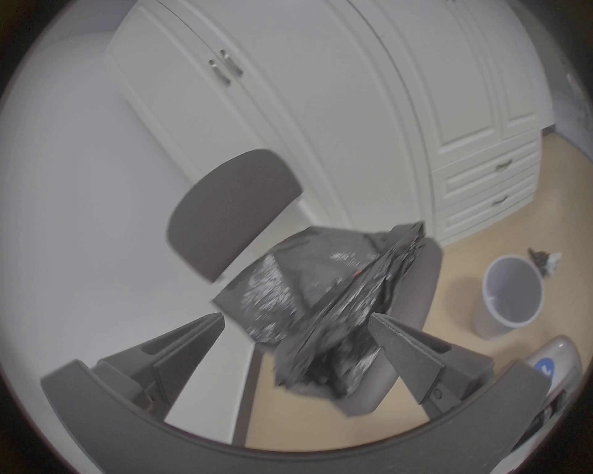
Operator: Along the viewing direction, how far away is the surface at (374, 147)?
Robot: 41.9cm
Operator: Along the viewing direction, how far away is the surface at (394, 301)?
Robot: 26.2cm
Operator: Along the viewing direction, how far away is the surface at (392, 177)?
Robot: 46.8cm
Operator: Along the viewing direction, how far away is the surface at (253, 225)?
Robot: 40.9cm
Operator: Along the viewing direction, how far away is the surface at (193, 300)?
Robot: 53.7cm
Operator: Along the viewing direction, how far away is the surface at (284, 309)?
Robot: 30.1cm
